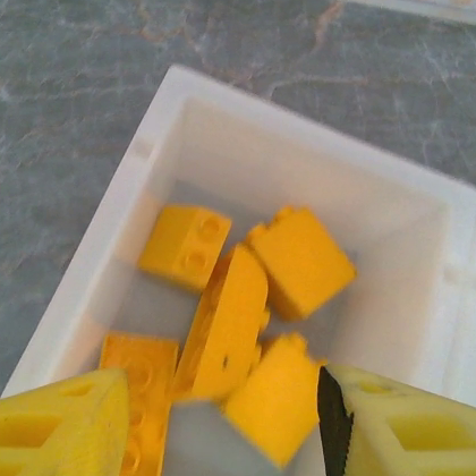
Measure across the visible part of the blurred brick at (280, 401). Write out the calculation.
Real span ≈ 3.9 cm
Opposite edges: (249, 440), (313, 361)
Apparent span = √((313 − 249)² + (440 − 361)²) = 102 px
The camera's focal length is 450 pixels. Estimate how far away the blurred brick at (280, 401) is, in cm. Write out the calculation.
Depth = focal length × real span ÷ apparent span = 450 × 3.9 ÷ 102 = 17.2 cm
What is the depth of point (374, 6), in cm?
28.1
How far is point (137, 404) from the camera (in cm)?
18.1
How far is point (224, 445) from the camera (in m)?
0.19
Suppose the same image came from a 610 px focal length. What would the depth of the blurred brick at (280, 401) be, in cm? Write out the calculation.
Depth = focal length × real span ÷ apparent span = 610 × 3.9 ÷ 102 = 23.3 cm
